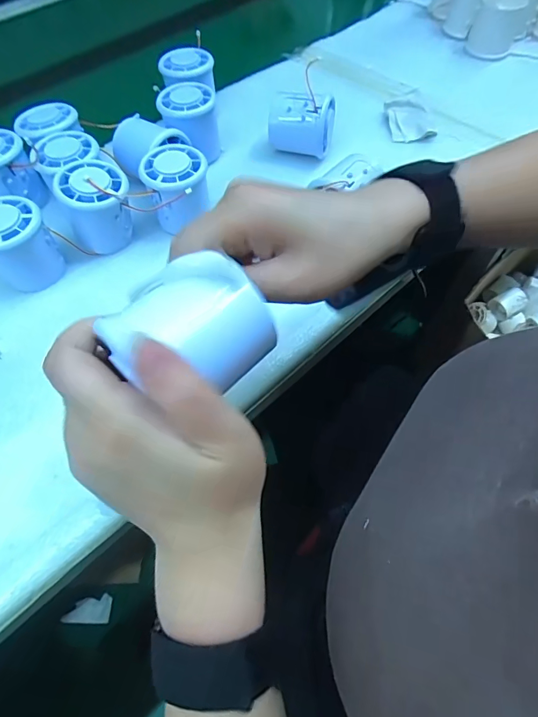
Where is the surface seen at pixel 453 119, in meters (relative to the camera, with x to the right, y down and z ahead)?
(0.207, -0.268, 0.452)

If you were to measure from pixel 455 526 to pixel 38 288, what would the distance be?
35.0 cm

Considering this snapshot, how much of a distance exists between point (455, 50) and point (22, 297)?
61.7 cm

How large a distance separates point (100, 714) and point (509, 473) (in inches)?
40.52

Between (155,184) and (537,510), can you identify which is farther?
(155,184)

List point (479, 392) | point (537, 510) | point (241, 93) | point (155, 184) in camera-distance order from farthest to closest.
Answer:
point (241, 93), point (155, 184), point (479, 392), point (537, 510)

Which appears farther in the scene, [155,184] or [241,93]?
[241,93]

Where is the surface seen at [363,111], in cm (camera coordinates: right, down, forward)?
(11.1, -28.9, 47.1)

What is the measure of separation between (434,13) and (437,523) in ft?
2.329

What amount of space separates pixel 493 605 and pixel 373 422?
1.334ft

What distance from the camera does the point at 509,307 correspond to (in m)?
0.839

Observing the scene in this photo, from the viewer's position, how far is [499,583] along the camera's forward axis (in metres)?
0.123

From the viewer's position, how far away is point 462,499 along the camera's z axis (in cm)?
15.3

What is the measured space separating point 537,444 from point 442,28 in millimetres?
652

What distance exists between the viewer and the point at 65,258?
357mm

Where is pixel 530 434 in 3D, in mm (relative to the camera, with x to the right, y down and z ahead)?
(97, 28, 150)

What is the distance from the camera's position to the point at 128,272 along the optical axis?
0.351 metres

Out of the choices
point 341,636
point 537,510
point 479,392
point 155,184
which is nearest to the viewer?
point 537,510

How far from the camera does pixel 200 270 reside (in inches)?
6.17

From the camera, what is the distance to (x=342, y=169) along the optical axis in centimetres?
33.4

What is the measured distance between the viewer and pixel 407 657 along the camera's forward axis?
131 millimetres

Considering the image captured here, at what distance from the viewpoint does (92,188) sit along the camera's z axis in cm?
31.5
